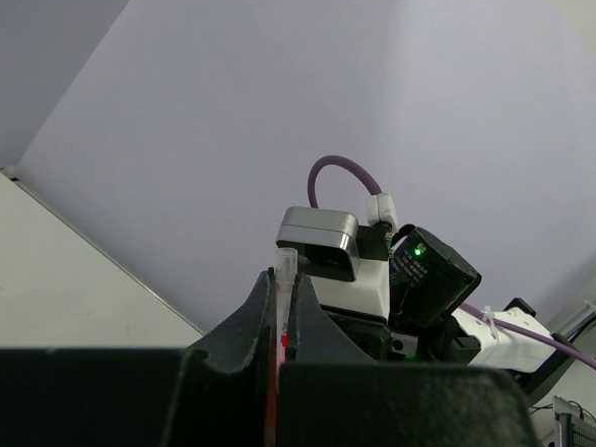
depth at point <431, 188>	29.8 inches
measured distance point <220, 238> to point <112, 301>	9.0 inches
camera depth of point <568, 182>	29.4 inches
